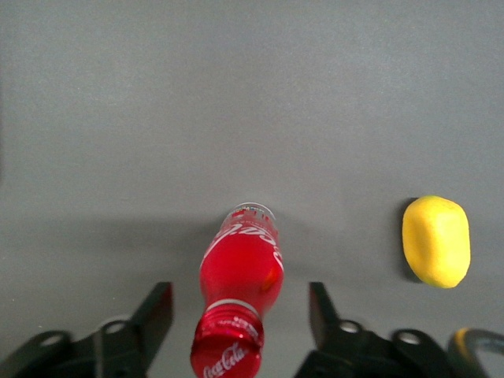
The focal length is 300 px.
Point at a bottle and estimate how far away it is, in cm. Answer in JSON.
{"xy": [242, 268], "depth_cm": 14.8}
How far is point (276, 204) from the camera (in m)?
0.29
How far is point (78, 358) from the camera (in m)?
0.10
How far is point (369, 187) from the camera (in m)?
0.28
